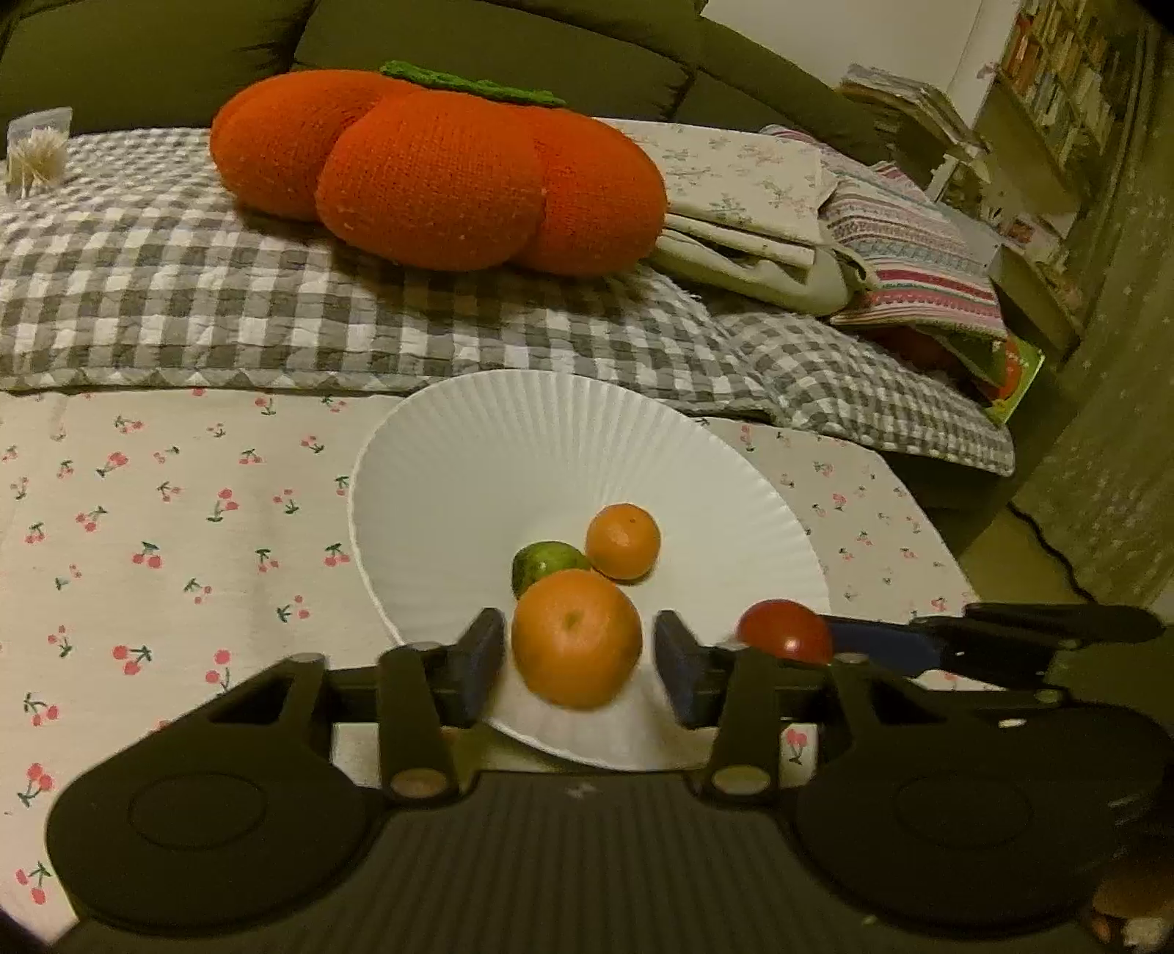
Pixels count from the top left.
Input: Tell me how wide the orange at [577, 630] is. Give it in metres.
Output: From the image, the width of the orange at [577, 630] is estimated at 0.038 m.
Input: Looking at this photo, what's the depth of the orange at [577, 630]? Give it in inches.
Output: From the viewpoint of this photo, the orange at [577, 630] is 5.7 in away.
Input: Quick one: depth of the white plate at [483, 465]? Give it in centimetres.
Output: Looking through the camera, the white plate at [483, 465] is about 25.1 cm away.
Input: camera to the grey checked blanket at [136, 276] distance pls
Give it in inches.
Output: From the viewpoint of this photo, the grey checked blanket at [136, 276] is 8.5 in away.
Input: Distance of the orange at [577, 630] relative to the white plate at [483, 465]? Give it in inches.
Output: The orange at [577, 630] lies at a distance from the white plate at [483, 465] of about 4.9 in.
